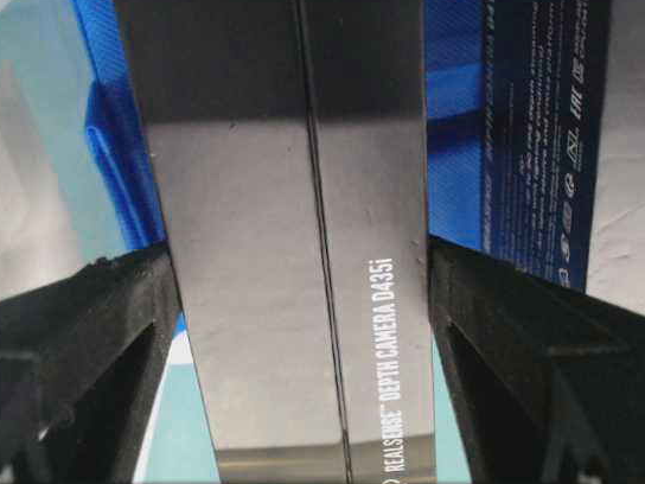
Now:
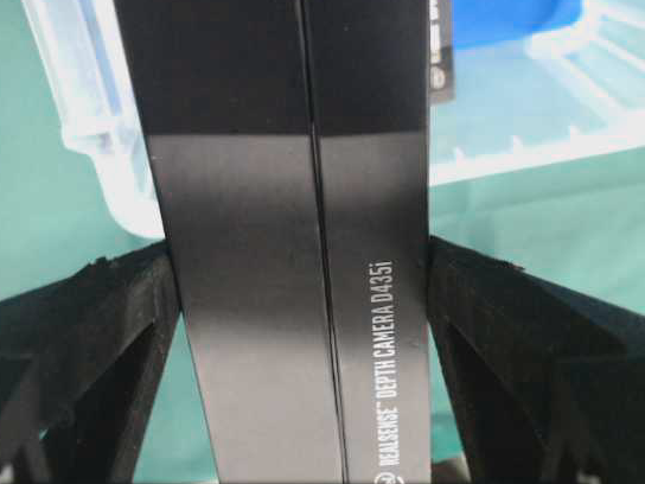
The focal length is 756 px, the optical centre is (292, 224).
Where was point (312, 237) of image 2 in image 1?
moved
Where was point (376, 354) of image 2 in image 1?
moved
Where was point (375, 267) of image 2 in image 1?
moved
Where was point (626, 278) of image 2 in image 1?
out of view
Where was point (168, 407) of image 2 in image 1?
out of view
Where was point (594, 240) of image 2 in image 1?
out of view
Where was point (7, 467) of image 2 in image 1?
on the gripper
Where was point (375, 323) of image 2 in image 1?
moved
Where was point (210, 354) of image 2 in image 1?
moved
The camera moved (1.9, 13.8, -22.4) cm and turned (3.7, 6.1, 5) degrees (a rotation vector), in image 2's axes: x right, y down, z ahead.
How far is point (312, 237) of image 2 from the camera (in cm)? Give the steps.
Match in image 1: it moved, so can't triangulate
Estimated depth ≈ 14.6 cm
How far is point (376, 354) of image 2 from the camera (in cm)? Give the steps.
Match in image 1: it moved, so can't triangulate
Estimated depth ≈ 16.1 cm
